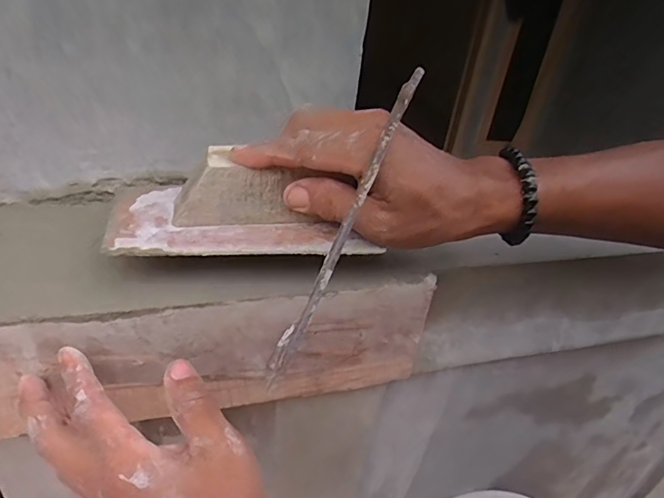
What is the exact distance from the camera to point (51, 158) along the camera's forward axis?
0.317 meters

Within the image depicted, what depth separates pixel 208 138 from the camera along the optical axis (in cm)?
32.9

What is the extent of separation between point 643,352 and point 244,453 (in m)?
0.456

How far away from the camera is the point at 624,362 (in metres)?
0.517

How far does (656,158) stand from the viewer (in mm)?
293

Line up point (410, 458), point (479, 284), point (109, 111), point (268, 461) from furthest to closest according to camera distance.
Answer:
point (410, 458) > point (268, 461) > point (479, 284) > point (109, 111)

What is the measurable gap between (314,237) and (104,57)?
16.8cm

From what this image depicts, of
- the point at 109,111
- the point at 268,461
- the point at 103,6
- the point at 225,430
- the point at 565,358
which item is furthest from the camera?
the point at 565,358

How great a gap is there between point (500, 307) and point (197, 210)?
0.246 meters

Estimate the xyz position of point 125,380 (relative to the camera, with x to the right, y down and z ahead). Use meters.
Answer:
(-0.131, 0.084, 0.305)

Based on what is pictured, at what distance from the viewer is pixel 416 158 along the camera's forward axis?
0.268 metres

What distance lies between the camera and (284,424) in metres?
0.398

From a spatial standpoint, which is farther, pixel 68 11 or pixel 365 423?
pixel 365 423

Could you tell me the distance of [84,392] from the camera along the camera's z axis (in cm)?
24.7

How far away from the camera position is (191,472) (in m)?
0.234

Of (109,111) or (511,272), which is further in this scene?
(511,272)

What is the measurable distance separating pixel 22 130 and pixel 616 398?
0.628 m

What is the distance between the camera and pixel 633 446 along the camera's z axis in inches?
25.88

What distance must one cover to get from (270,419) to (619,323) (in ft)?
1.059

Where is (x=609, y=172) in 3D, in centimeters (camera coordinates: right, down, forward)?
(16.3, -4.5, 29.2)

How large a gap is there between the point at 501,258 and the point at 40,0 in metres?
0.341

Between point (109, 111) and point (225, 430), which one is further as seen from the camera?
point (109, 111)

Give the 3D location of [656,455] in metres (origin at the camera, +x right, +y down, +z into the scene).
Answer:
(0.453, 0.288, 0.699)
